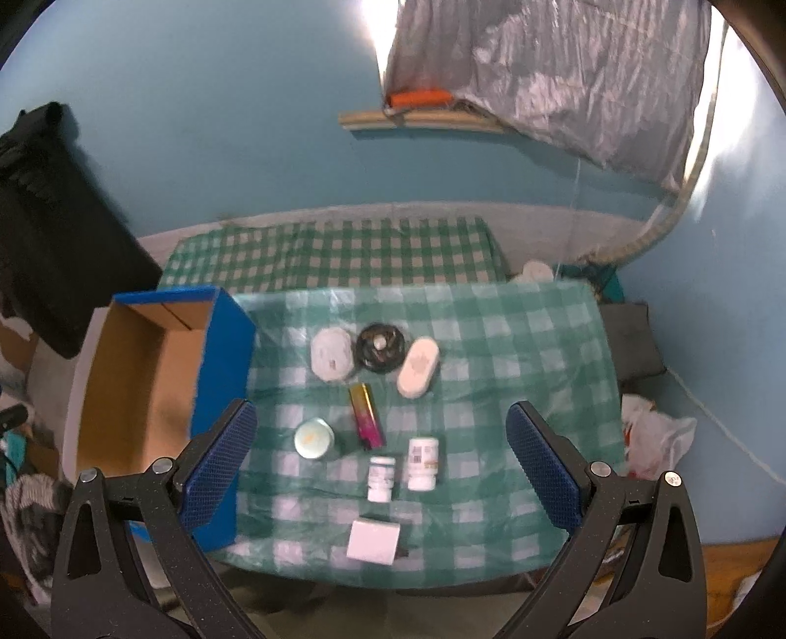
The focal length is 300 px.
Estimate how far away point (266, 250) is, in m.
0.918
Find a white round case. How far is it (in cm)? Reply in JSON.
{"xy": [331, 354], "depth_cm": 35.9}
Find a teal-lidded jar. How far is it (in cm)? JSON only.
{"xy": [314, 439], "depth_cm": 27.3}
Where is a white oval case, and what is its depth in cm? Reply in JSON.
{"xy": [417, 368], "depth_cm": 33.7}
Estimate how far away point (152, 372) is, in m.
0.380
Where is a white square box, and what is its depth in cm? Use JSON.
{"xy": [373, 541], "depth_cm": 24.9}
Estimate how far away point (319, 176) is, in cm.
80.1
